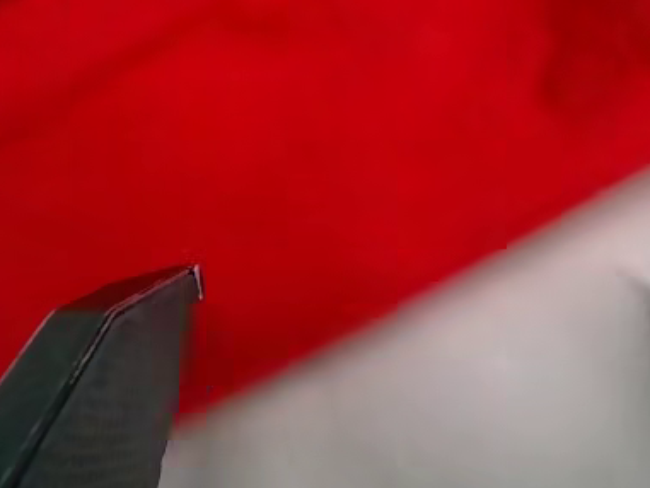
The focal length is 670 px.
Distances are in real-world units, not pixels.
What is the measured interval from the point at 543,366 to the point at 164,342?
5.6cm

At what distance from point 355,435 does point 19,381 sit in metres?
0.051

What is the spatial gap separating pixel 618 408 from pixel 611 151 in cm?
4.2

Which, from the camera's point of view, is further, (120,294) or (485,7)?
(485,7)

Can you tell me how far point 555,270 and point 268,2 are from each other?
7.5 cm

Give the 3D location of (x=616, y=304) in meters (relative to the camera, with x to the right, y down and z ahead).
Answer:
(0.046, 0.010, 0.101)

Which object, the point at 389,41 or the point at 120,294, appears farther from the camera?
the point at 389,41

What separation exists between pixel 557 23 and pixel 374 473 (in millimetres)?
85

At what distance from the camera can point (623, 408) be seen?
0.096 m

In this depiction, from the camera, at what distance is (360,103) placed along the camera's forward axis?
116 mm

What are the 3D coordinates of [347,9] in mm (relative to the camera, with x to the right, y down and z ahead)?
(4, -45, 126)

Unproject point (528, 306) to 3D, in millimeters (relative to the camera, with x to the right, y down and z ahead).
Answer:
(32, 10, 103)

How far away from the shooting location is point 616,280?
102 mm

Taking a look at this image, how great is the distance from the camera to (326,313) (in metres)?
0.106

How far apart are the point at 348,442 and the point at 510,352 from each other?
0.093 ft

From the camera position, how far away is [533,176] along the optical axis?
4.28 inches

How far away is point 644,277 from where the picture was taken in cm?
10.2

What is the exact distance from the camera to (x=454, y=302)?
0.350ft

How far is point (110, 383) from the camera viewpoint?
73 millimetres

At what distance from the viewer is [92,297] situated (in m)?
0.086
